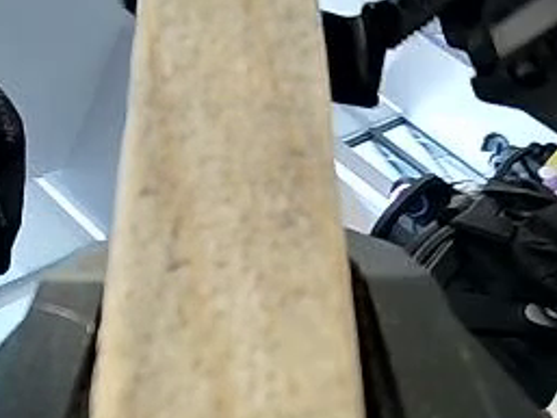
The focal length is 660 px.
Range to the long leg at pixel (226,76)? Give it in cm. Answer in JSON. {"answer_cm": 7.3}
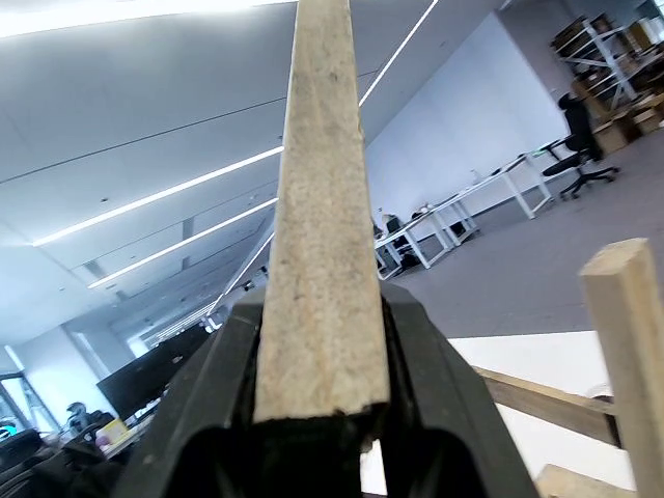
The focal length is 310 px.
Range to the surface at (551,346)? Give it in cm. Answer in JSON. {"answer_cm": 47.6}
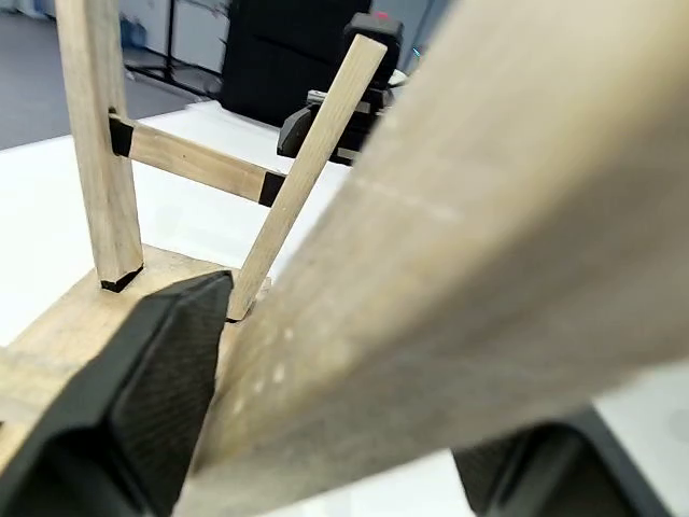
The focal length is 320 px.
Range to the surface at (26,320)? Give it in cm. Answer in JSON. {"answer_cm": 22.8}
